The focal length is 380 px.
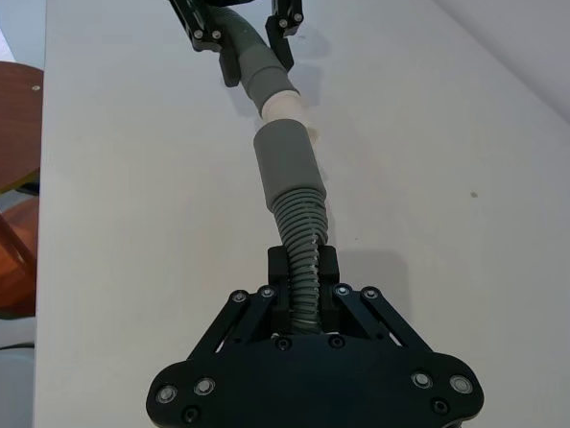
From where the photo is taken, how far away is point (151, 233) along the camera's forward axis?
0.270 metres

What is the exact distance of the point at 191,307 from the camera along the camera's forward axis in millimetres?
235

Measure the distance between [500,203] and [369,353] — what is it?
10.68 inches

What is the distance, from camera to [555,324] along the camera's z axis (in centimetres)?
25.1

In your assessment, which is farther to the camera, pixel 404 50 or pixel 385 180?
pixel 404 50

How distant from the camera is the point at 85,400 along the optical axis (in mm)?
194

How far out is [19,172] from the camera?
0.600 metres

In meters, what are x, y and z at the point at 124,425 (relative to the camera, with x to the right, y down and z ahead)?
(-0.081, 0.106, 0.188)

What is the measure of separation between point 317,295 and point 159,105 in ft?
0.900

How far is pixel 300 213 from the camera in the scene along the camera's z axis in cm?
17.1

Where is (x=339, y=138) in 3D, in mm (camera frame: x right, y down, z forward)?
(52, -73, 364)

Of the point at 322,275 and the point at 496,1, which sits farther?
the point at 496,1

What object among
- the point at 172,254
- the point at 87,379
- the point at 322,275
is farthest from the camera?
the point at 172,254

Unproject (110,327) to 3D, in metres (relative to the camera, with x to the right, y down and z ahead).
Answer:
(-0.103, 0.067, 0.222)

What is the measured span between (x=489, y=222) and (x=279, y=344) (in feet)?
0.849

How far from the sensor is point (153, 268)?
9.90 inches

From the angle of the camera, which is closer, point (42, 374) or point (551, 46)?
point (42, 374)

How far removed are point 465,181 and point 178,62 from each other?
313 millimetres

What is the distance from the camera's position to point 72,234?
263 mm

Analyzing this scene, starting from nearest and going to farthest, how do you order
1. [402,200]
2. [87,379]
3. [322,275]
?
[322,275] < [87,379] < [402,200]

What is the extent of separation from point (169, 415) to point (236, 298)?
0.056 meters

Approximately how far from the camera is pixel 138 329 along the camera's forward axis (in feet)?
0.731

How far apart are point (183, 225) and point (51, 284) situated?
0.091m
